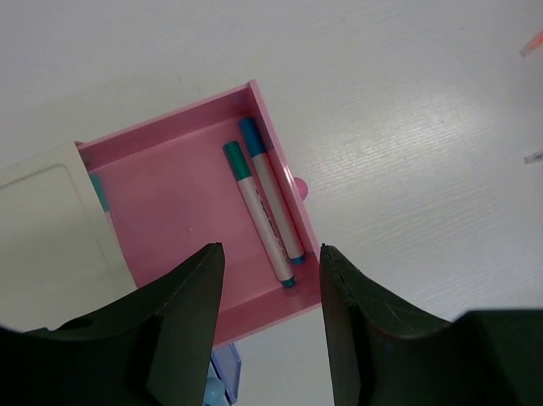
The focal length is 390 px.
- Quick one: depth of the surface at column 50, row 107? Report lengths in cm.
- approximately 38.6 centimeters
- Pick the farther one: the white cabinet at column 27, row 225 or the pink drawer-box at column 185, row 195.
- the pink drawer-box
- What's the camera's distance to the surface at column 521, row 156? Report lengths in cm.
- approximately 39.1 centimeters
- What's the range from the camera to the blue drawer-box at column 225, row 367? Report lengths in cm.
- approximately 33.6 centimeters
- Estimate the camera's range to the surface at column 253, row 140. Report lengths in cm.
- approximately 29.8 centimeters
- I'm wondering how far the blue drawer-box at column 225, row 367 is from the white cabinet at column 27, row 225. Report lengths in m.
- approximately 0.197 meters
